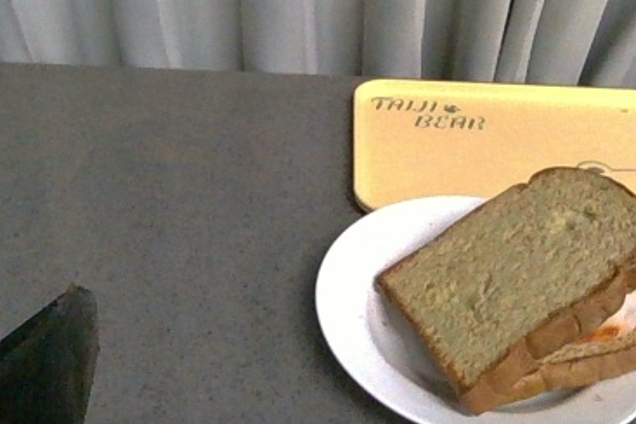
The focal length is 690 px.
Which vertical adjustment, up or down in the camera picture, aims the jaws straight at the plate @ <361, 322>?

down

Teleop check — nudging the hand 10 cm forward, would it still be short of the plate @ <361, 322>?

Yes

